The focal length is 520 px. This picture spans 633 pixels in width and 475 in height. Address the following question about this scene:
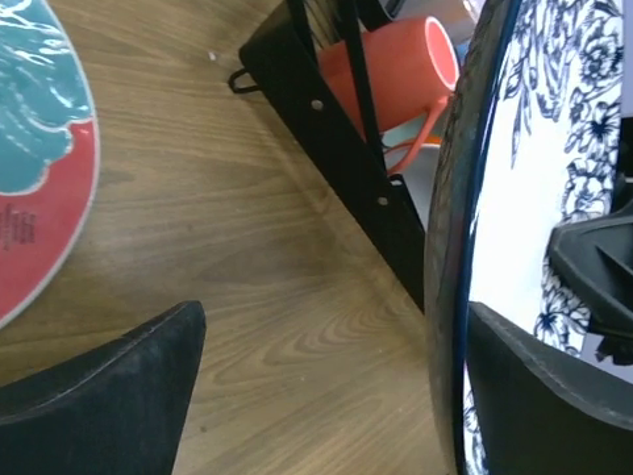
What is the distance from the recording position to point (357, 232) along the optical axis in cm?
48.5

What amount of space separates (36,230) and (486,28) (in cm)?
20.7

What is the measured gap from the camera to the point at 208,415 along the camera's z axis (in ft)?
1.032

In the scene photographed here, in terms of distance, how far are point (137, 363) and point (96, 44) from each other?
0.257m

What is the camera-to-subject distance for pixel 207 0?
1.265 feet

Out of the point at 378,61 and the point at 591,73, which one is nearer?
the point at 591,73

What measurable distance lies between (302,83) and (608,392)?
31.8 centimetres

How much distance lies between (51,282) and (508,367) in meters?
0.230

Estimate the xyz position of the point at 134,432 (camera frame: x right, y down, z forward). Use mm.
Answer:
(-37, 39, 106)

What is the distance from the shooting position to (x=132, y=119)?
1.031 ft

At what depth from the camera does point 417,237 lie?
1.416 ft

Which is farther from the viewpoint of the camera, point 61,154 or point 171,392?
point 61,154

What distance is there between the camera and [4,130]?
242 mm

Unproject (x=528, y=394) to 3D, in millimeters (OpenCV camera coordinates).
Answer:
(39, 29, 91)

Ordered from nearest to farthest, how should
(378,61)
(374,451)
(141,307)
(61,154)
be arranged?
1. (61,154)
2. (141,307)
3. (378,61)
4. (374,451)

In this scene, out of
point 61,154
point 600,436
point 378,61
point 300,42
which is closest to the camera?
point 600,436

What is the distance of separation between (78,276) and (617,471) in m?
0.263

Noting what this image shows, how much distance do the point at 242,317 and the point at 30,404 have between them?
0.893ft

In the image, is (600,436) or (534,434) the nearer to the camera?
(600,436)

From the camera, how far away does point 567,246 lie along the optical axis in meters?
0.234

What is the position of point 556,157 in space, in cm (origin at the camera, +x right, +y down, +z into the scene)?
(10.1, -3.4, 21.2)

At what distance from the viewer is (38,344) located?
0.815 feet

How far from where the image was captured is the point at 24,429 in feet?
0.234
